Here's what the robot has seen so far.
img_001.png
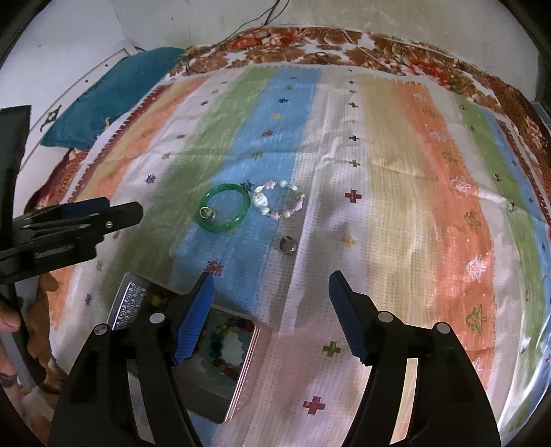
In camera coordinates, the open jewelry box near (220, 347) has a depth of 18 cm.
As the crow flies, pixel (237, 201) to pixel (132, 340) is 22 cm.
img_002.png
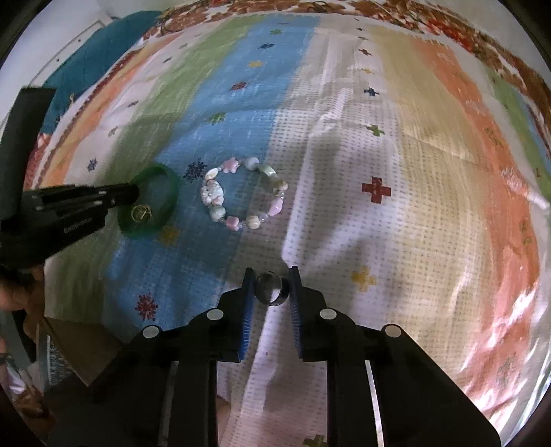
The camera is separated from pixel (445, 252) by 11 cm.
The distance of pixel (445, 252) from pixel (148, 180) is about 25 cm.
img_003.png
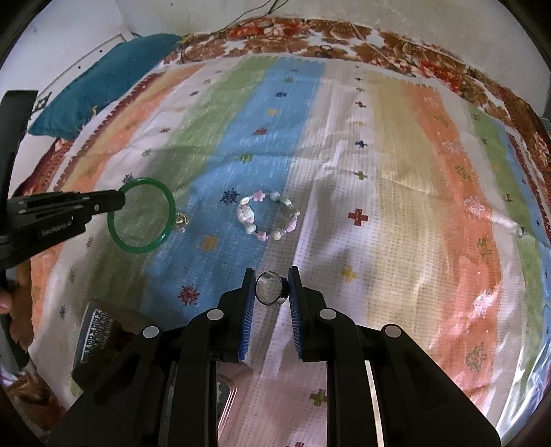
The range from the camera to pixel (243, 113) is 31 cm.
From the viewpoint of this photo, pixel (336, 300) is 17 cm away.
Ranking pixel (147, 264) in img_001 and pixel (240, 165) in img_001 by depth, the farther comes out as pixel (240, 165) in img_001.
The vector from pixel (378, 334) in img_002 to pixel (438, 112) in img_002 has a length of 22 cm.
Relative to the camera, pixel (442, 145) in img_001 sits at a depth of 28 cm.
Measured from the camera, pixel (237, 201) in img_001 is 27 cm away.
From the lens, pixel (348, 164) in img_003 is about 23 cm away.
